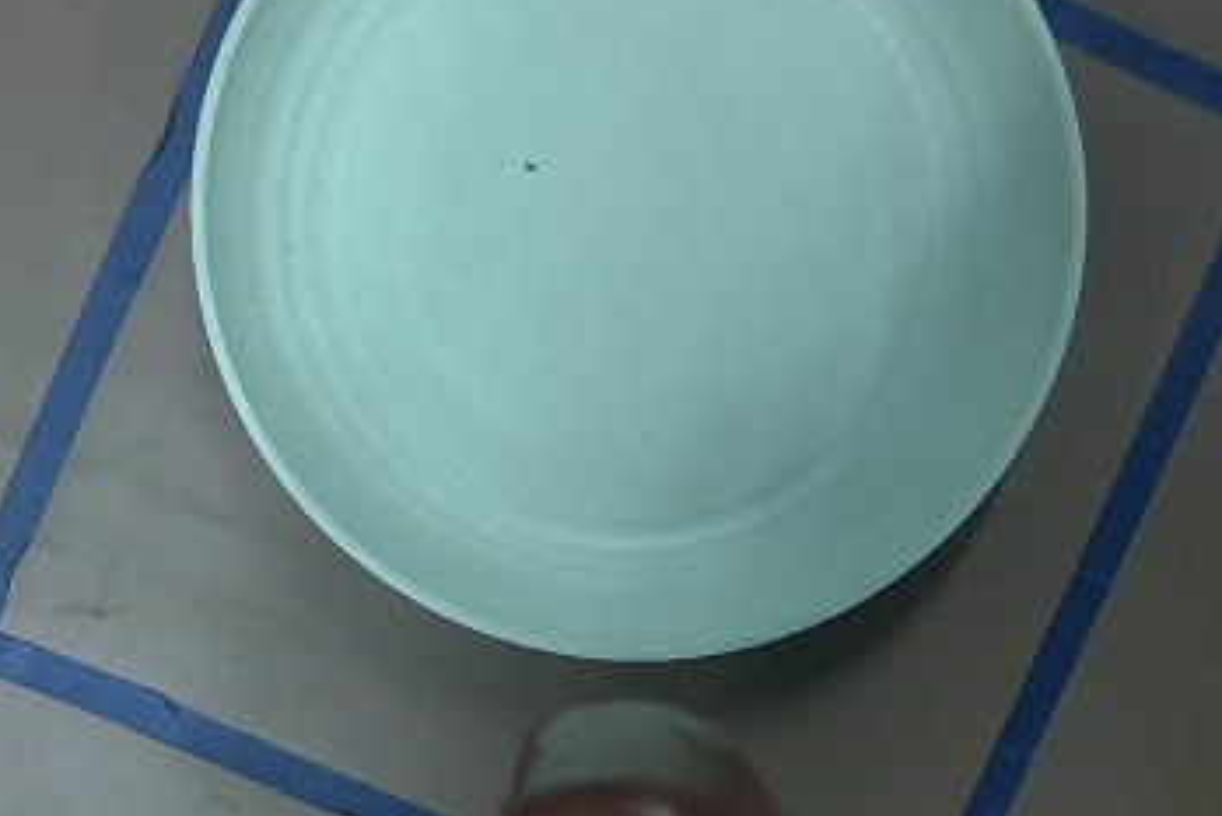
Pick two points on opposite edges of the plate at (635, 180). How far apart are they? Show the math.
Actual span ~ 20.0 cm
Edges: (194, 210), (1083, 210)
Span in the image = 1083 - 194 = 889 px
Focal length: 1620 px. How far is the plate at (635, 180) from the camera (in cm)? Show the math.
Depth = focal length * actual span / span in the image = 1620 * 20.0 / 889 = 36.4 cm
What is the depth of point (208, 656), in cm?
38.5
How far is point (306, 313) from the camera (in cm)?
37.4
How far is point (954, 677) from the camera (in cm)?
39.1
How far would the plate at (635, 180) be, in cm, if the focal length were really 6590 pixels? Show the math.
Depth = focal length * actual span / span in the image = 6590 * 20.0 / 889 = 148.3 cm
